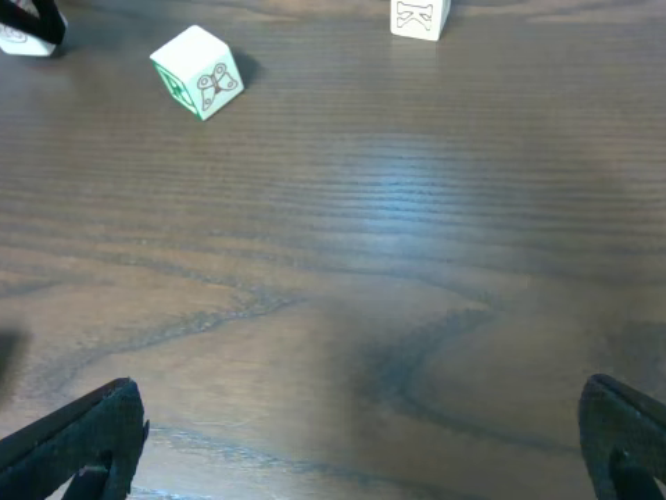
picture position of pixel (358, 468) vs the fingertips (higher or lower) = lower
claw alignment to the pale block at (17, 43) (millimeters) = left: 198, up: 72
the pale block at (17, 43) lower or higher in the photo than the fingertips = higher
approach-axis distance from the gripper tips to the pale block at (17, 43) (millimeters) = 212
